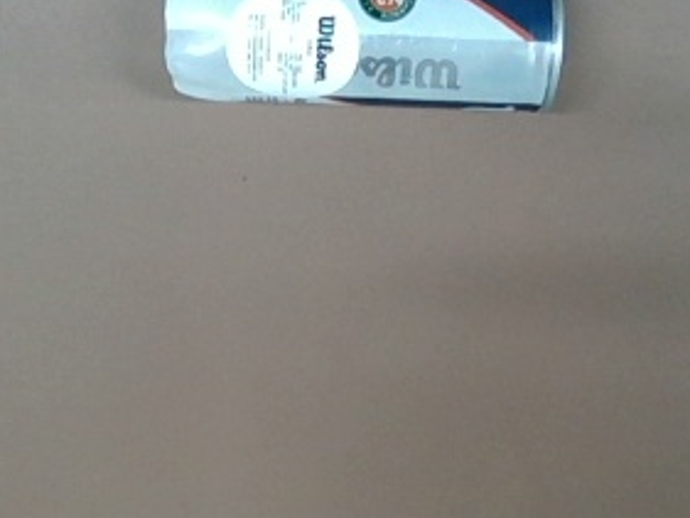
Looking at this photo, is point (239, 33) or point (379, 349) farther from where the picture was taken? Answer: point (379, 349)
